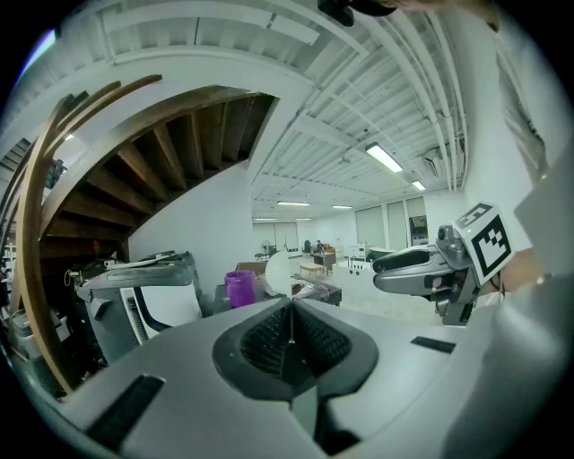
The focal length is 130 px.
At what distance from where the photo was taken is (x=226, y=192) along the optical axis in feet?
6.225

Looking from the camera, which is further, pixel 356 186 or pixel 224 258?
pixel 356 186

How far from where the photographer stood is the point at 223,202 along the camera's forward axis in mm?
1873

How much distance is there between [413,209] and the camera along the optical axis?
4106 mm

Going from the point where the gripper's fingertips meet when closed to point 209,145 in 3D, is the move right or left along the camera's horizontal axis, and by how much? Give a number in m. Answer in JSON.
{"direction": "left", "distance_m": 0.893}

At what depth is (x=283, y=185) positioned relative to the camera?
10.691 feet

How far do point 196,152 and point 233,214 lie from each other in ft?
3.324

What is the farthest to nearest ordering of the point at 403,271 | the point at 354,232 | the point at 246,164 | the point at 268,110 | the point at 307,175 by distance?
the point at 354,232
the point at 307,175
the point at 246,164
the point at 268,110
the point at 403,271

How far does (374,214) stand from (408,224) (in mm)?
1427

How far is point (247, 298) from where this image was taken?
25.75 inches

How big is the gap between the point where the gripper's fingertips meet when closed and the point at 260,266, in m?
1.619

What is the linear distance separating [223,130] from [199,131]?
0.240 metres

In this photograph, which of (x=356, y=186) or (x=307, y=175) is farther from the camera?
(x=356, y=186)

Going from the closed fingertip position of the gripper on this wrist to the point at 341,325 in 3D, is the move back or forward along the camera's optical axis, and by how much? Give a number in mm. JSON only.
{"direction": "back", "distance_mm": 50}

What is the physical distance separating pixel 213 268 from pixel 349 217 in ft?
18.183

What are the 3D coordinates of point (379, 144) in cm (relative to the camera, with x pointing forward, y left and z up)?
(141.0, -119.0, 114.0)

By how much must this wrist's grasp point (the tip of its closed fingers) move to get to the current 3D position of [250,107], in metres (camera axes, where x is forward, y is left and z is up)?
(0.890, 0.375, 1.240)

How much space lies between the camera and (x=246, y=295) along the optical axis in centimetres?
64.9

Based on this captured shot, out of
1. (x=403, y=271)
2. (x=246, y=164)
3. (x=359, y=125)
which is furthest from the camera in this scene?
(x=246, y=164)

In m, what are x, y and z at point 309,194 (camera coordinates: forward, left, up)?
(4.216, -0.659, 1.188)

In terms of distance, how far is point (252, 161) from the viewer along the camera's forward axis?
1.932 m

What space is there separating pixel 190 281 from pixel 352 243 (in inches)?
233.21

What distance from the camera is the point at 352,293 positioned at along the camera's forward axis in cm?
302.2

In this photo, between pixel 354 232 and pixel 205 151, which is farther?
pixel 354 232

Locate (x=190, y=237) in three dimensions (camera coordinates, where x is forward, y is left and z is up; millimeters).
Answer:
(1610, 1340, -80)

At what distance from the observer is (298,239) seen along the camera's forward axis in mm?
6246

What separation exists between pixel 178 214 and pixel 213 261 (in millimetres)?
802
